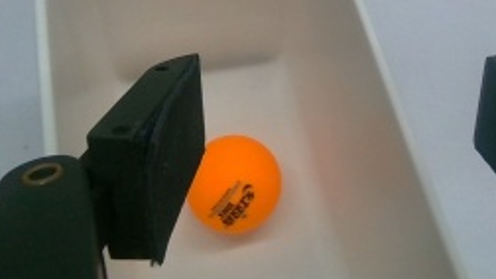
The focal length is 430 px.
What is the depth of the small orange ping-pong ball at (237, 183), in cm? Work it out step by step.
Actual size ≈ 3.7 cm
Edges: (220, 230), (255, 140)
Size in pixels = √((255 - 220)² + (230 - 140)²) = 97 px
Depth = focal length × actual size / size in pixels = 430 × 3.7 / 97 = 16.4 cm
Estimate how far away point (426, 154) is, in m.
0.230
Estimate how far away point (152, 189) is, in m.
0.072
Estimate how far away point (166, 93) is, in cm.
8.3
